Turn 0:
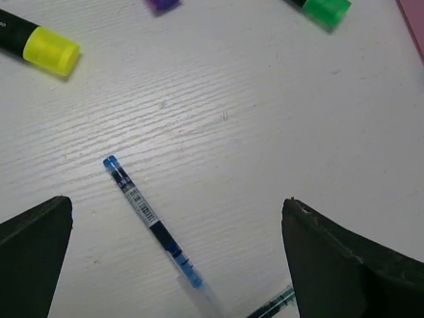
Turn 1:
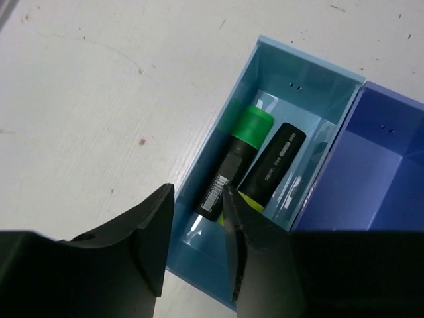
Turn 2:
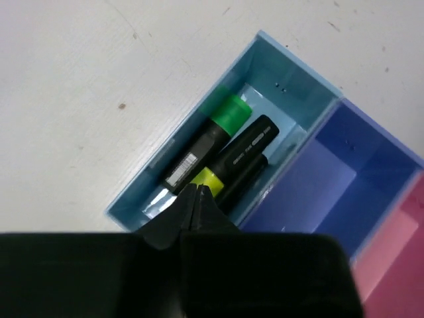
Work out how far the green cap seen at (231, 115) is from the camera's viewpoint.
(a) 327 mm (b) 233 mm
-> (b) 233 mm
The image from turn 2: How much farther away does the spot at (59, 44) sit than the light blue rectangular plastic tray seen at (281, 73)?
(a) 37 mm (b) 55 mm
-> (b) 55 mm
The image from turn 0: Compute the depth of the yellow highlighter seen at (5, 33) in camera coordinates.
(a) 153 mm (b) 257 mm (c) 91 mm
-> (b) 257 mm
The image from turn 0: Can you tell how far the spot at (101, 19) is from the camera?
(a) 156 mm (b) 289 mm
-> (b) 289 mm
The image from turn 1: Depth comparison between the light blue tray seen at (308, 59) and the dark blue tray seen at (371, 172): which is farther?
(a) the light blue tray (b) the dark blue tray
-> (b) the dark blue tray
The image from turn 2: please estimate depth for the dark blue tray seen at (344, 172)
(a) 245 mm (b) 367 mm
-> (a) 245 mm
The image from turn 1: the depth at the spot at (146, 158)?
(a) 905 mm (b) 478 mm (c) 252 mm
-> (c) 252 mm
